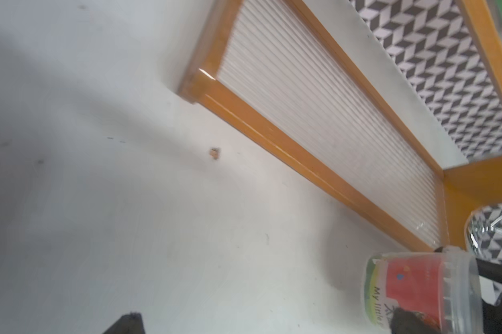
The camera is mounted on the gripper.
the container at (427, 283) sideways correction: 4.5 in to the right
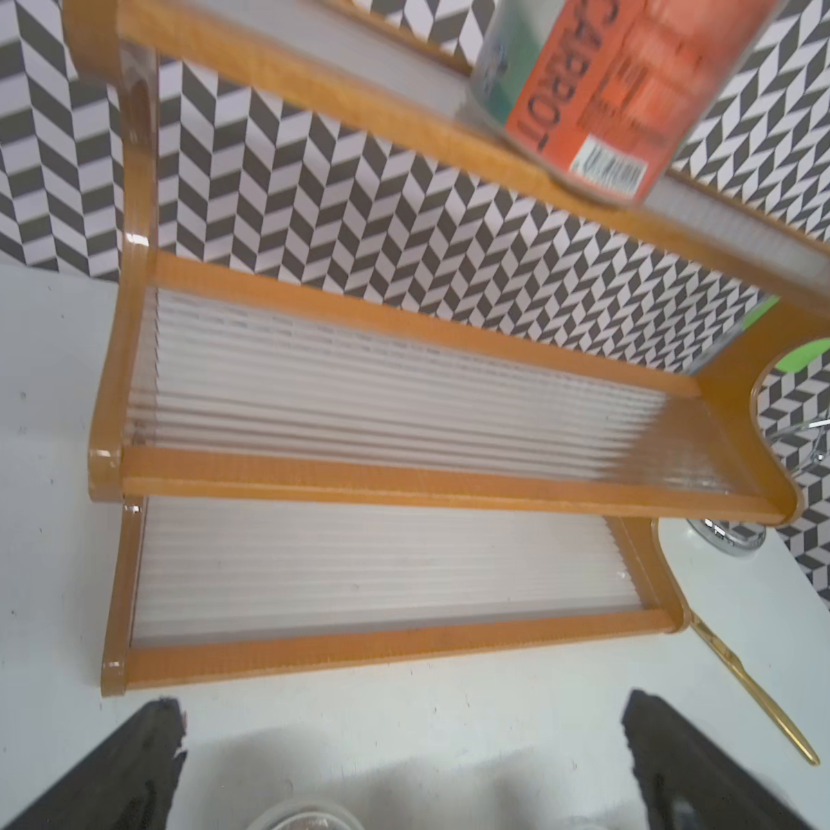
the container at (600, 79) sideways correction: 2.8 in to the right
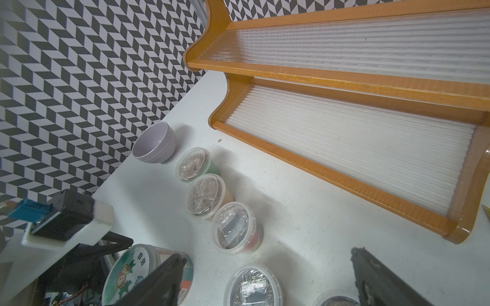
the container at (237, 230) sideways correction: 1.2 in to the left
